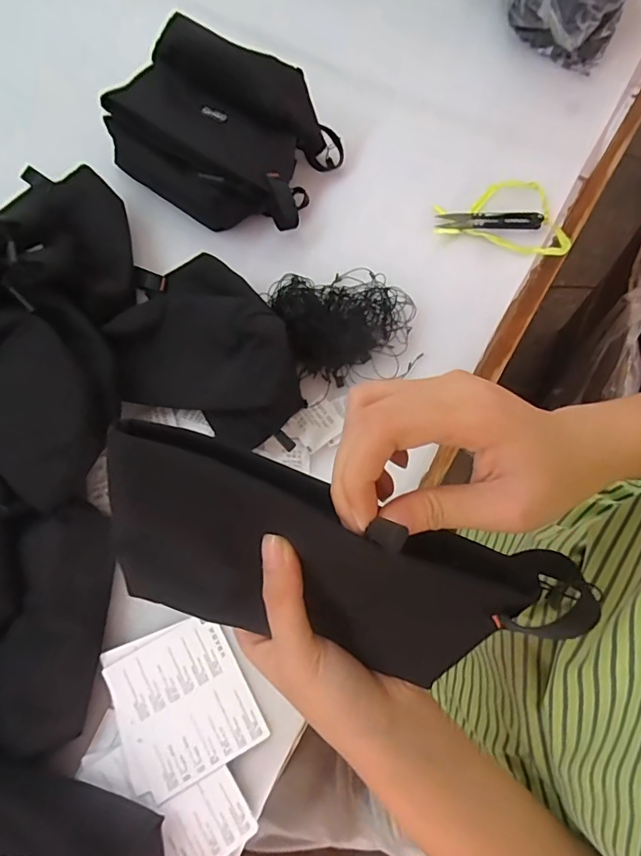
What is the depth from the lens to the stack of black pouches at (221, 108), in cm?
49.5
